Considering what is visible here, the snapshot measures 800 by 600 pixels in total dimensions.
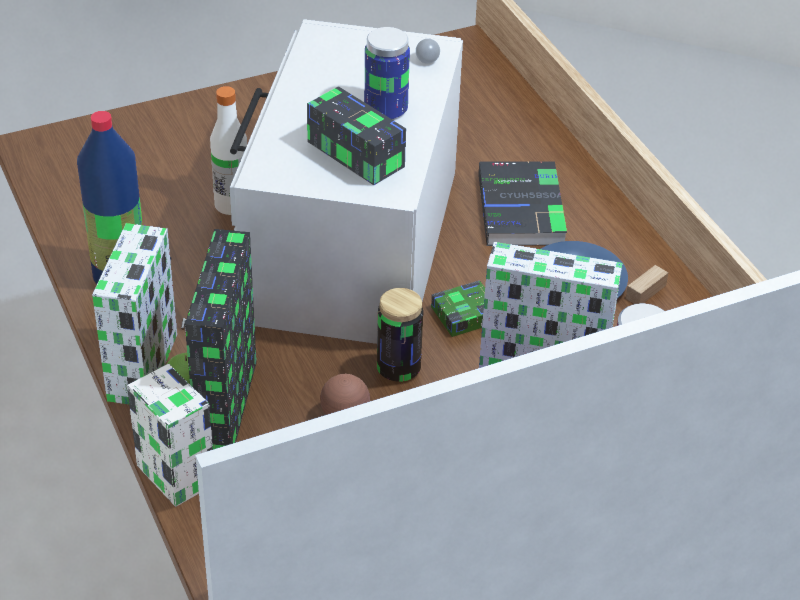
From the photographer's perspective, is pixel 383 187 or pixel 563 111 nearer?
pixel 383 187

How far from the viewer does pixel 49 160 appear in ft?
9.36

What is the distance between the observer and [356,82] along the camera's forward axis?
2575mm

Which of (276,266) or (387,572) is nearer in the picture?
(387,572)

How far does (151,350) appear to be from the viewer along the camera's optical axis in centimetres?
239.7

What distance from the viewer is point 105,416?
3.68 m

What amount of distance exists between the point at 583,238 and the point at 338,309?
47.8 centimetres

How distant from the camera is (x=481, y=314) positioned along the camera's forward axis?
2.55 meters

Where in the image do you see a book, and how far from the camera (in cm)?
(521, 203), 275.2 cm

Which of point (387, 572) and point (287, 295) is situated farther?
point (287, 295)

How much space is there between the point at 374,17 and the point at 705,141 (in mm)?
1090

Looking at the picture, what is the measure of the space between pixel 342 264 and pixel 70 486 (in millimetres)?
1339

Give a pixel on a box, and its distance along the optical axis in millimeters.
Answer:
(460, 307), 2557 millimeters

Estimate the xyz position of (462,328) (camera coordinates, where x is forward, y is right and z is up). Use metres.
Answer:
(2.545, 0.097, -0.044)

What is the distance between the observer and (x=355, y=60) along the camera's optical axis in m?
2.62

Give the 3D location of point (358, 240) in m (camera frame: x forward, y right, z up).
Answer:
(2.398, -0.061, 0.087)

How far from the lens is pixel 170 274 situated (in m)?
2.45

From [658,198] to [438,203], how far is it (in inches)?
14.71

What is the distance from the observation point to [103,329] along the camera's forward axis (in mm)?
2326
